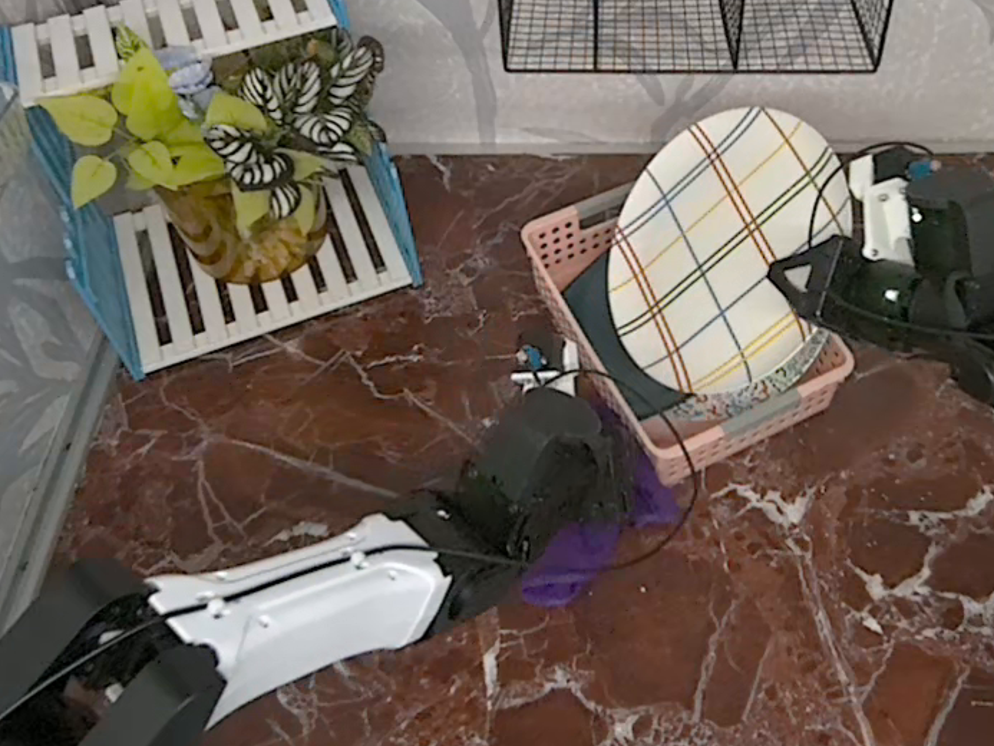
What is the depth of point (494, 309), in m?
1.091
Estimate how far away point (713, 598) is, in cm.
89.8
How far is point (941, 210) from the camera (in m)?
0.674
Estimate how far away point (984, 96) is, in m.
1.232
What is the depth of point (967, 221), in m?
0.654
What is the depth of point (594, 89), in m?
1.214
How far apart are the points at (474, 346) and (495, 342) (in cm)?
2.2
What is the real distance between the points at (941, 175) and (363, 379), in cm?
59.9
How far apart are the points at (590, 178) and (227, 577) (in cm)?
75.3
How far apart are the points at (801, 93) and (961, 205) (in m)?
0.585
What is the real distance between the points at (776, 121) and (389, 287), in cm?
45.1
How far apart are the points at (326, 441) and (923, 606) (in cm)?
55.6
